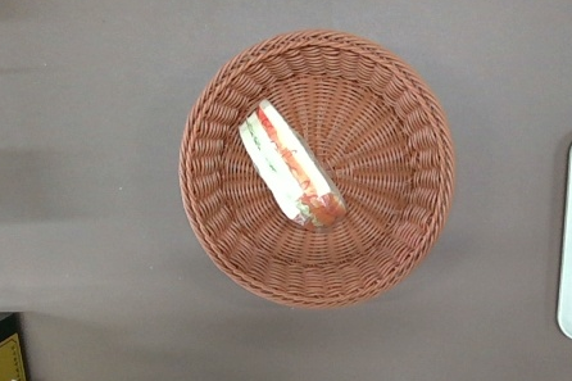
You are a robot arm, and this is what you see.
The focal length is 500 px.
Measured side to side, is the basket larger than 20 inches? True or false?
False.
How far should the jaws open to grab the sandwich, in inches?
About 2.1 inches.
